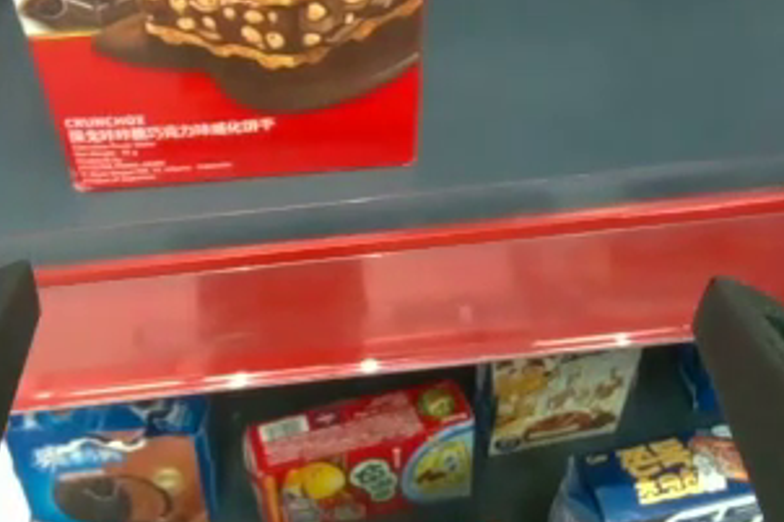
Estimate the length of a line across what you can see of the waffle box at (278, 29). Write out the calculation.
Actual size ≈ 9.4 cm
Edge pixels: (24, 29), (421, 29)
Size in pixels = 421 - 24 = 397 px
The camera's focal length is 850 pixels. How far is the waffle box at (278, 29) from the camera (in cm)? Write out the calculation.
Depth = focal length · actual size / size in pixels = 850 · 9.4 / 397 = 20.1 cm
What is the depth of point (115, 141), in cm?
22.3
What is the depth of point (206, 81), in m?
0.210
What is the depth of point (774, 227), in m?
0.223
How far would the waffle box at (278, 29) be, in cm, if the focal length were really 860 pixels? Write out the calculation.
Depth = focal length · actual size / size in pixels = 860 · 9.4 / 397 = 20.4 cm
